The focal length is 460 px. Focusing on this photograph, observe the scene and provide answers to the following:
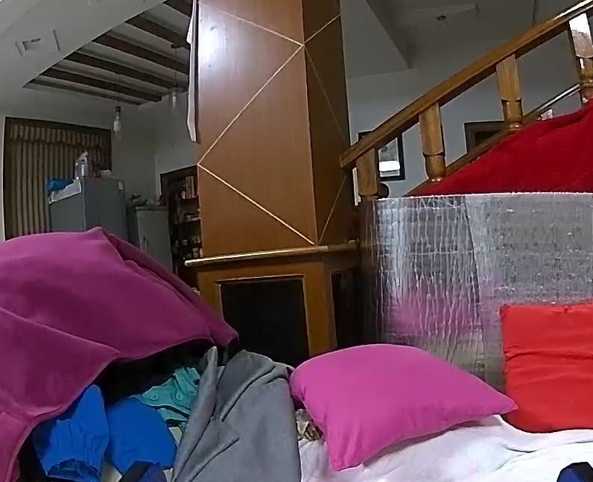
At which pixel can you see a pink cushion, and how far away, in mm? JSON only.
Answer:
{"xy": [389, 397], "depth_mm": 832}

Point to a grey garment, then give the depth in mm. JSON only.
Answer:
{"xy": [238, 433], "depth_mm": 894}

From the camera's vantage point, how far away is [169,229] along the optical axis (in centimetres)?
526.0

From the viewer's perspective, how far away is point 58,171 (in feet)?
13.625

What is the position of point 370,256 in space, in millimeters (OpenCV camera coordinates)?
(230, 47, 1414)

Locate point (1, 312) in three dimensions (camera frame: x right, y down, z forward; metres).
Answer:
(-0.500, 0.090, 0.646)

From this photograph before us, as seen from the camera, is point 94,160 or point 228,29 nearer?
point 228,29

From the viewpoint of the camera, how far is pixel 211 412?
36.34 inches

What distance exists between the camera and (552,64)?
145.45 inches

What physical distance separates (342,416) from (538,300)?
0.756 m

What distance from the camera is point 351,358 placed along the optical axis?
38.21 inches

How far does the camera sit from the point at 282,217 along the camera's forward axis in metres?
1.294

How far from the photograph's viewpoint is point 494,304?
126.3cm

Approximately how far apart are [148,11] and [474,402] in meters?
3.511

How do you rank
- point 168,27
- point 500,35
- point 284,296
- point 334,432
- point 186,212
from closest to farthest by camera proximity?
point 334,432
point 284,296
point 168,27
point 500,35
point 186,212

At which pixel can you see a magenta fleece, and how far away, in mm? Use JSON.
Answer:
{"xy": [46, 314], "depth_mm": 719}

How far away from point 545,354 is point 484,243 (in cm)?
37.1

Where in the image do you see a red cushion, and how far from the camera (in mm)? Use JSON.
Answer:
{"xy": [574, 358], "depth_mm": 1033}

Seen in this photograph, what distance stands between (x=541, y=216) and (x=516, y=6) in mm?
3538

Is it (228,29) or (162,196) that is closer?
(228,29)

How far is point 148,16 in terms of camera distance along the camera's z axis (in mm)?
3195
